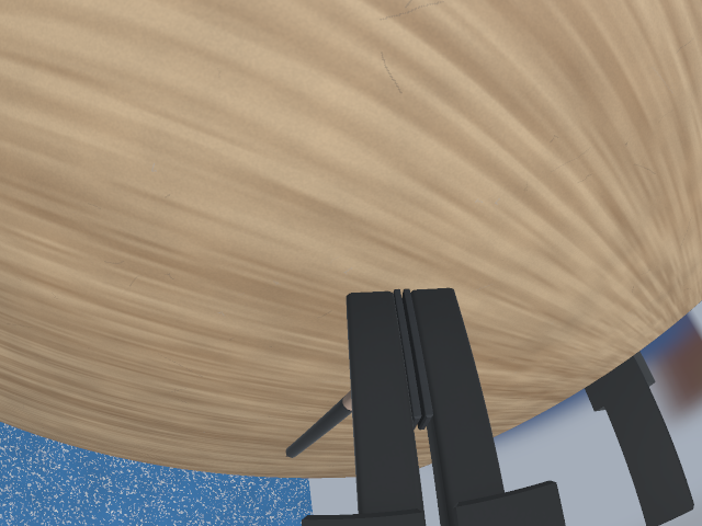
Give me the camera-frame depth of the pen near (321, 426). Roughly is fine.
7 inches
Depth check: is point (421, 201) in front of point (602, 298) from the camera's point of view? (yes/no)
yes
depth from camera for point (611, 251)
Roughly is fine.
5 inches
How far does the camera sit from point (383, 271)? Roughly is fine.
4 inches
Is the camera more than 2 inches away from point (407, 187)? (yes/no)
yes
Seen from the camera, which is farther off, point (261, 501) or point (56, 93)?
point (261, 501)
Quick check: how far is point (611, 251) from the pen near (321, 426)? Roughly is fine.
7 inches
